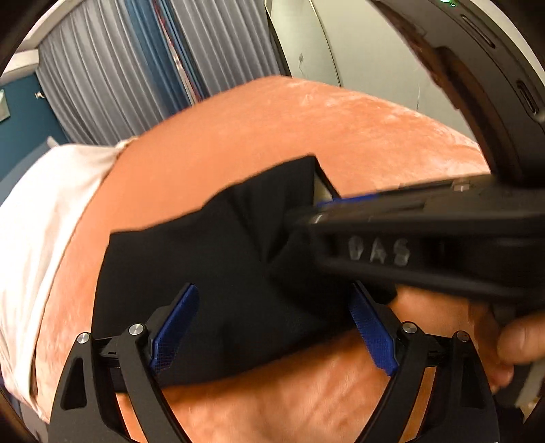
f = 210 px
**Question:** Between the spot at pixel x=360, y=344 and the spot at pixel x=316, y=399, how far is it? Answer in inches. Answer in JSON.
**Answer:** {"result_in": 2.1}

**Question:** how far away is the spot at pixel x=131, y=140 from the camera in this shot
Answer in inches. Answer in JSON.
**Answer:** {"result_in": 51.7}

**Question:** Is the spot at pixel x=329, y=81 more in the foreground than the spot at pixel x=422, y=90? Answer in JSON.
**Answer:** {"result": false}

